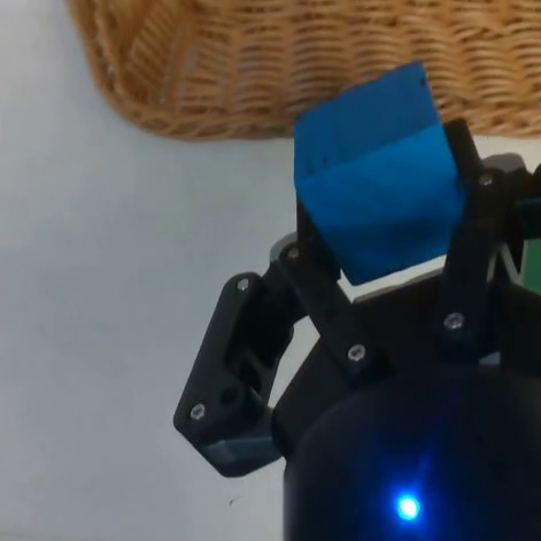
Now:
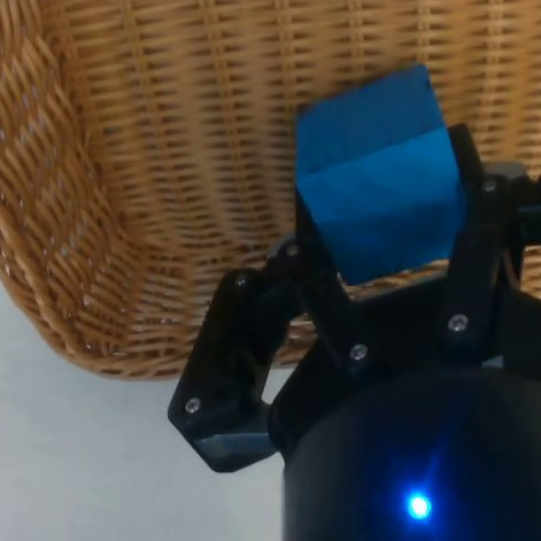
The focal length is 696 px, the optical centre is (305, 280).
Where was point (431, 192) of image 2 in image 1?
moved
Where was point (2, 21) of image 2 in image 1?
out of view
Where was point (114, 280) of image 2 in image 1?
[163, 33]
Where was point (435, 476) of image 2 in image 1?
on the gripper
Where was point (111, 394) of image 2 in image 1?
[127, 203]
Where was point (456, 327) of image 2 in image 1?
moved
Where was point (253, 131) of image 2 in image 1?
out of view
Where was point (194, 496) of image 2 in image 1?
[193, 336]
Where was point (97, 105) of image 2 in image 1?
out of view
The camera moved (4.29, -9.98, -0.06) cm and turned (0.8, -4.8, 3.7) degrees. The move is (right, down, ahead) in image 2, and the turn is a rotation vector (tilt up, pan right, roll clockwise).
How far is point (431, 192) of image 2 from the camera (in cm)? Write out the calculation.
Same point in image 1: it moved, so can't triangulate
Depth ~ 19.4 cm
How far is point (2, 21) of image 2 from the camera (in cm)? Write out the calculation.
Same point in image 1: out of view, so can't triangulate
Depth ~ 23.8 cm
